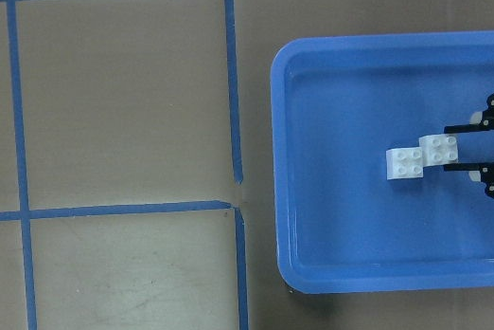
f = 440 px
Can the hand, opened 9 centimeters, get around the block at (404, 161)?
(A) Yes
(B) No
(A) Yes
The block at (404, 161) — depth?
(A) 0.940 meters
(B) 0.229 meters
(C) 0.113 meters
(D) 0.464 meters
(D) 0.464 meters
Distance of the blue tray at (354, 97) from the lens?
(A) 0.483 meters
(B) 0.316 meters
(A) 0.483 meters
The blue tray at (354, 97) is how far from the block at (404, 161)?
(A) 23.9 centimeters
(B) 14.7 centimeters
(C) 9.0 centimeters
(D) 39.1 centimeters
(C) 9.0 centimeters
